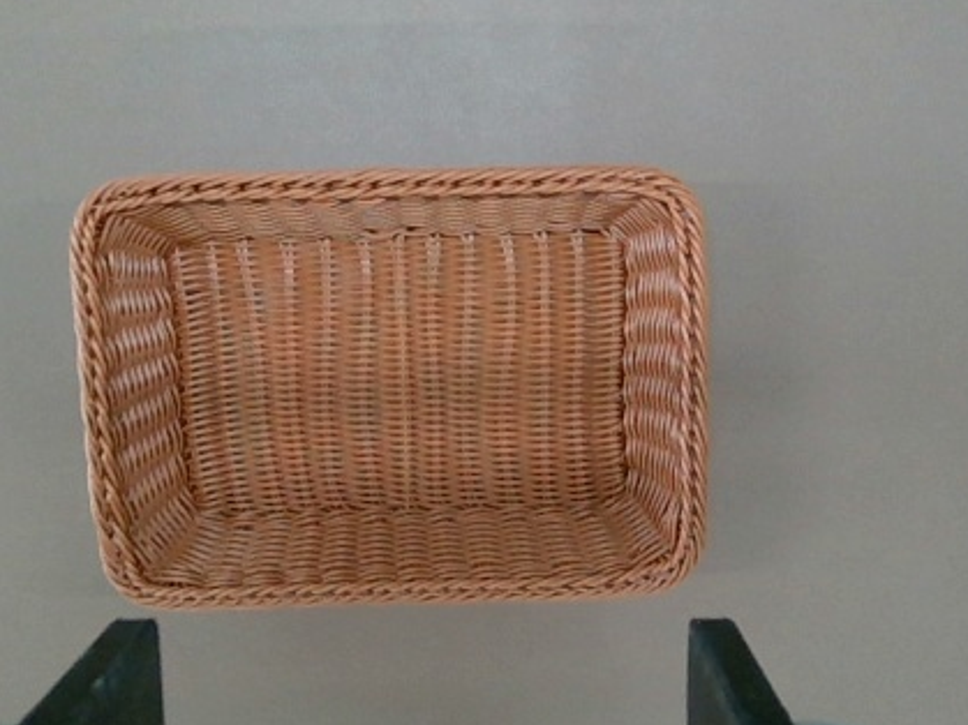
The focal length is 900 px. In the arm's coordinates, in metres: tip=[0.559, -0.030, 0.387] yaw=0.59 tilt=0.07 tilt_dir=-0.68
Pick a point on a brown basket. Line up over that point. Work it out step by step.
Brown basket: at (370, 384)
Going straight down, the gripper lands at: (454, 308)
Error right in the picture: about -0.052 m
Error up in the picture: about -0.045 m
Picture right, in the arm's axes = (cos(yaw), sin(yaw)) = (cos(0.59), sin(0.59)) = (0.831, 0.556)
Picture up, in the arm's axes = (-sin(yaw), cos(yaw)) = (-0.556, 0.831)
Move = error right * picture right + error up * picture up = -0.052 * (0.831, 0.556) + (-0.045) * (-0.556, 0.831) = (-0.018, -0.066) m
New position = tip + move = (0.559, -0.030) + (-0.018, -0.066) = (0.541, -0.096) m
Distance to move = sqrt((-0.018)^2 + (-0.066)^2) = 0.068 m
Lined up already (within 0.02 m)? 0.068 >= 0.02, so no
